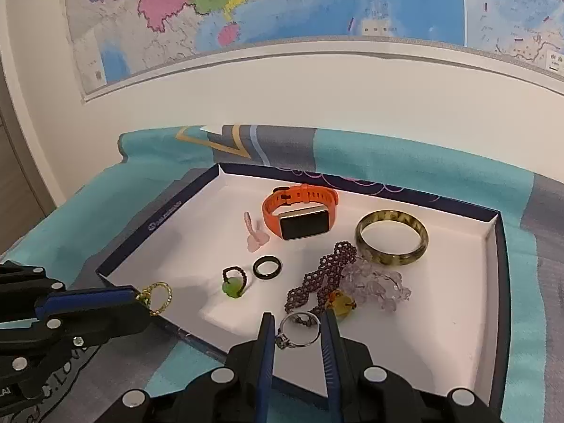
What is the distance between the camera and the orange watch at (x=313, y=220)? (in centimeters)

approx. 24 centimeters

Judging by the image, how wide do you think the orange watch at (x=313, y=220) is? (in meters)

approx. 0.06 meters

